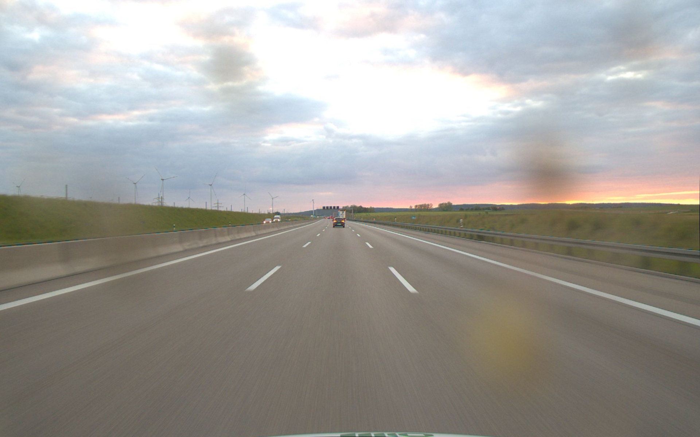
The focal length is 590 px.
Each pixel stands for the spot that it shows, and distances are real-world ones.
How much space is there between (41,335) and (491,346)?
221 inches

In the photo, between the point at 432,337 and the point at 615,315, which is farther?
the point at 615,315

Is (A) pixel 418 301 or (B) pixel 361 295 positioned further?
(B) pixel 361 295

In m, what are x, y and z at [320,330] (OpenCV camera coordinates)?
(-0.47, 1.48, 7.88)

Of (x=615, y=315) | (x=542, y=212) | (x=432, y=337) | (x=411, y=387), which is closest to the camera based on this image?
(x=411, y=387)

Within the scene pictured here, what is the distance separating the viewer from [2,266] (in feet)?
38.9

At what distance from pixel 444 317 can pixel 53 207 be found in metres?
66.2

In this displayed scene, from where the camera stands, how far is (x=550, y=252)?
24926mm

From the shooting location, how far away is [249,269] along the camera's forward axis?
16.9 m

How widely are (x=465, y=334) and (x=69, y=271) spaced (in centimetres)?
1094

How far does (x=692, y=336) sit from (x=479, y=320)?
2.78 m

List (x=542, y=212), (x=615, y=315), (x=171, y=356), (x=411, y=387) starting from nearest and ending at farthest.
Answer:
1. (x=411, y=387)
2. (x=171, y=356)
3. (x=615, y=315)
4. (x=542, y=212)

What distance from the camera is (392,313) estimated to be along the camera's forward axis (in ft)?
30.8

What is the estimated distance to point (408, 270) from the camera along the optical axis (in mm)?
17146

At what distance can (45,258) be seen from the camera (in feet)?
44.5

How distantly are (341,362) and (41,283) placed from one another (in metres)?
9.40

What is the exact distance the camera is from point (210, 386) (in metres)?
5.33

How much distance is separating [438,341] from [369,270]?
379 inches

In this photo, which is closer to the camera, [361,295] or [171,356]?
[171,356]

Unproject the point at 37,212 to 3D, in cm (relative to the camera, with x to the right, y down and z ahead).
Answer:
(-3242, -29, 6003)

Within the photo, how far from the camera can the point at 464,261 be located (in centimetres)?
2006

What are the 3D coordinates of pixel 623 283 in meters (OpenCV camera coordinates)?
(6.29, 1.54, 13.82)

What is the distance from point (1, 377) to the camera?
5.58 meters
